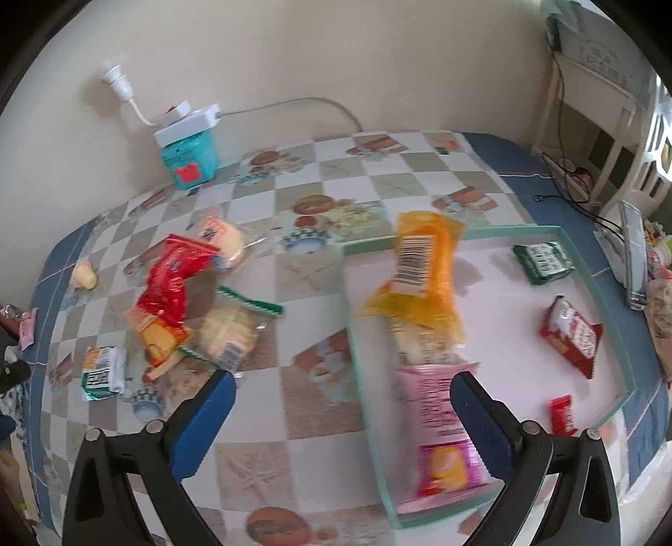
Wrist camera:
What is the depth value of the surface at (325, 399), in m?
Around 0.189 m
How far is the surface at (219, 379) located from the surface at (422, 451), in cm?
Around 12.6 cm
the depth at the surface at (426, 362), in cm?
Around 18.1 cm
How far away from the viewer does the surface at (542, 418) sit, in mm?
Around 157 mm
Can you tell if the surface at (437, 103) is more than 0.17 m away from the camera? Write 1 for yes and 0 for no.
1
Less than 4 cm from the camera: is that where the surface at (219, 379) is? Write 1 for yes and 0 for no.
0
